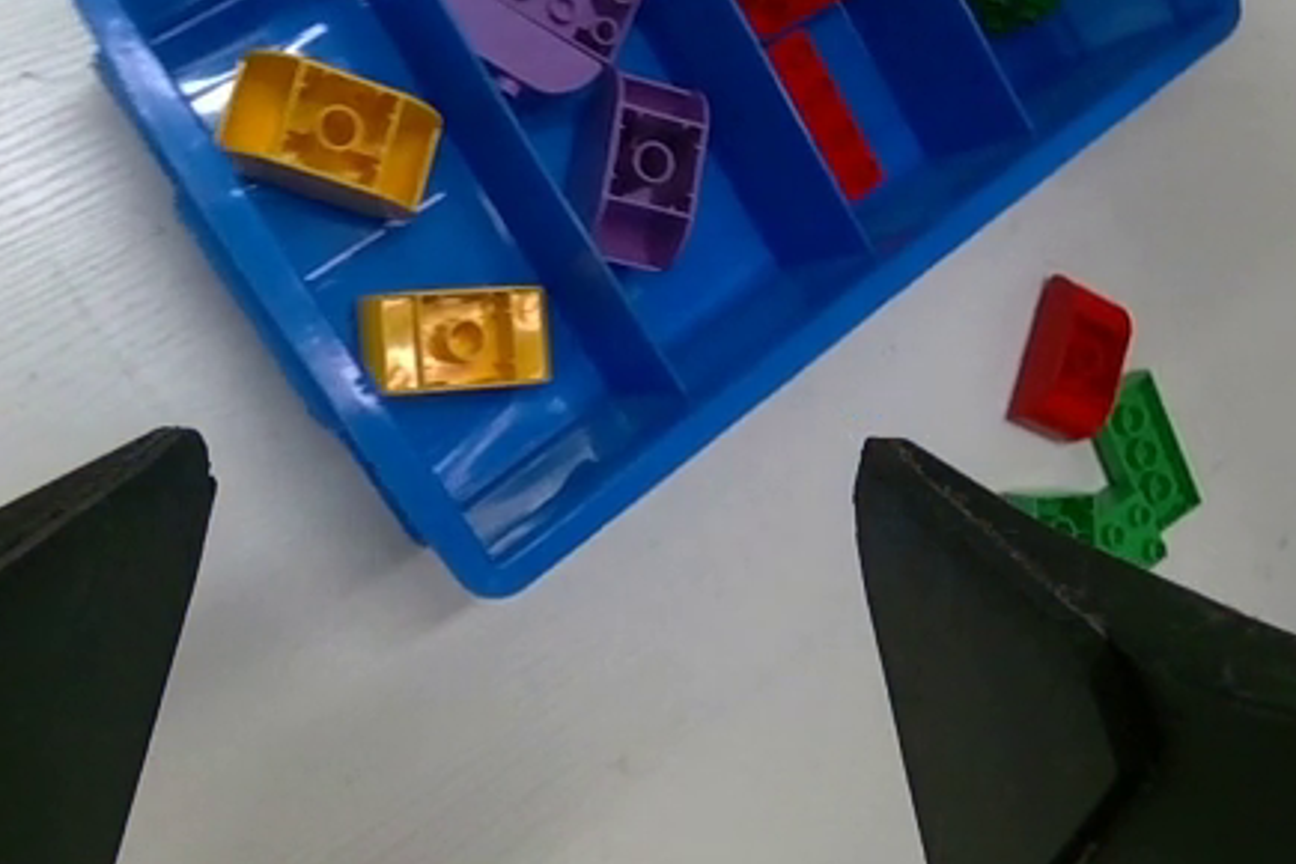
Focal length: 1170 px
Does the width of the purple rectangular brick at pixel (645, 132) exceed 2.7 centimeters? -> yes
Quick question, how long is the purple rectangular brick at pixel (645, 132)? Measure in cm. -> approximately 6.2 centimeters
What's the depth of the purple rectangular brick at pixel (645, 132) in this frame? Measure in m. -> approximately 0.386 meters
